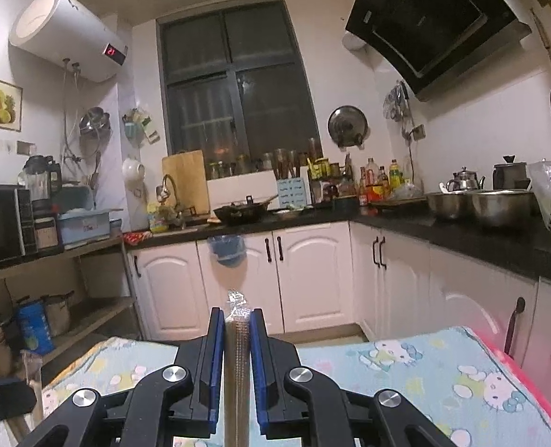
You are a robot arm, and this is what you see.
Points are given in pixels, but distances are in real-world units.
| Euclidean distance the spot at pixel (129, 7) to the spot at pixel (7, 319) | 2.43 meters |
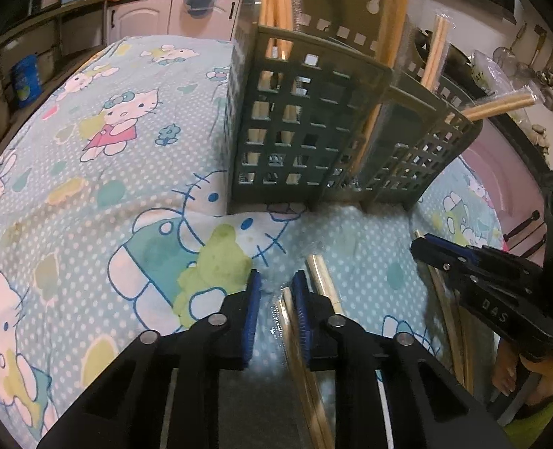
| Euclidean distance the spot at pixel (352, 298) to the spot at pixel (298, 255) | 0.04 meters |
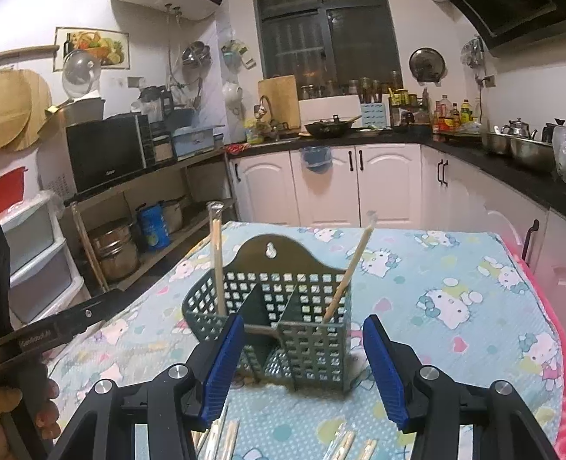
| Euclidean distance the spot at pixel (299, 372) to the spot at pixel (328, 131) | 1.53 meters |
